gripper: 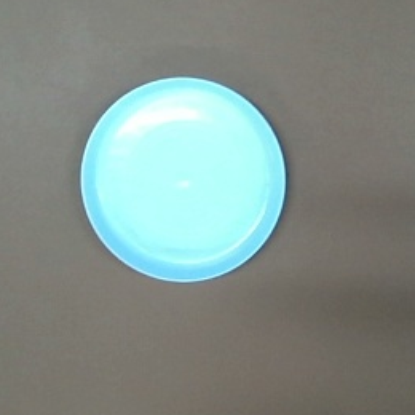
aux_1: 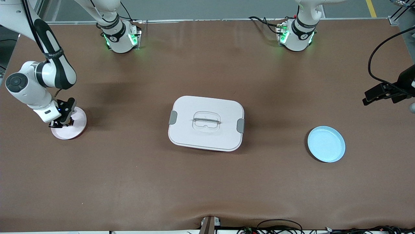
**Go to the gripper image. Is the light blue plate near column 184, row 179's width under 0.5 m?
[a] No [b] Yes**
b

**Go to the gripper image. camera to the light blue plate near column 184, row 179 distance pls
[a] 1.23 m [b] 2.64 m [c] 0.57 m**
c

